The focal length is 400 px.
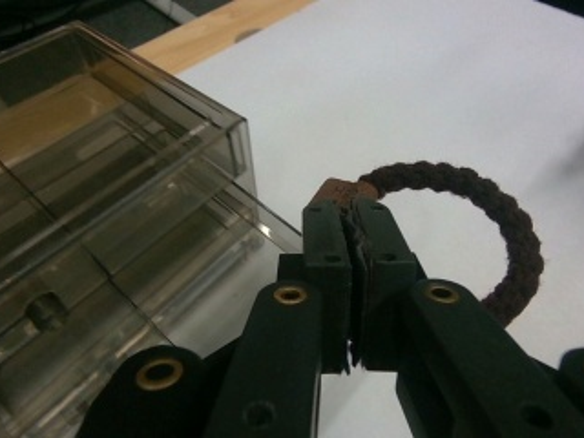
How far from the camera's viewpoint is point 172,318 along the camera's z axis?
0.753 ft

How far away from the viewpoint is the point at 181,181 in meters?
0.166

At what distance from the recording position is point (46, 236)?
138mm

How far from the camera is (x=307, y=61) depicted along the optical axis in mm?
374

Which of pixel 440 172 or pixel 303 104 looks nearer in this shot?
pixel 440 172

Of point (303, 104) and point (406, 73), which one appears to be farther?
point (406, 73)

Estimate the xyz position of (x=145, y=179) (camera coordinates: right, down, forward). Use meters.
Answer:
(-0.056, -0.015, 0.152)

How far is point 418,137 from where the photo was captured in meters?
0.313

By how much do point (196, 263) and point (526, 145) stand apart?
0.267 meters

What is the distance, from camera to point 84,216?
143 mm

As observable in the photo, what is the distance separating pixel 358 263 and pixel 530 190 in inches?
10.06

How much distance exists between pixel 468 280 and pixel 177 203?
0.586ft

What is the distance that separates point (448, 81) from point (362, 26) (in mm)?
115

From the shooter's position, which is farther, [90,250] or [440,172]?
[90,250]

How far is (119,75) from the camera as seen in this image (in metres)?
0.215

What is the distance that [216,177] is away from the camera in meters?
0.184

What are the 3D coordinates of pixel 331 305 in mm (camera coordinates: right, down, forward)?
(8, 17, 78)
